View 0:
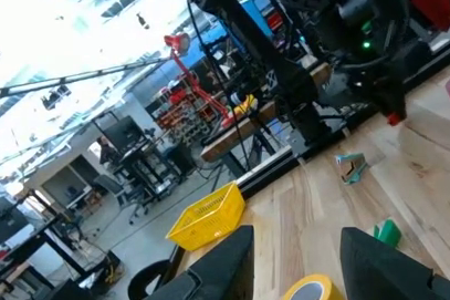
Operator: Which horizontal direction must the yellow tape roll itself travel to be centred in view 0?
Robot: left
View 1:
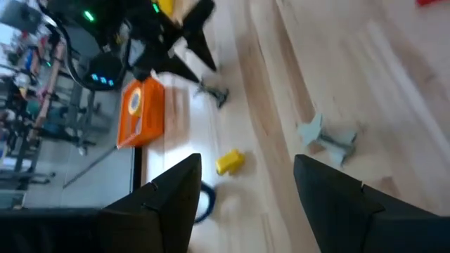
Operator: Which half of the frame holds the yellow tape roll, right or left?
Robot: left
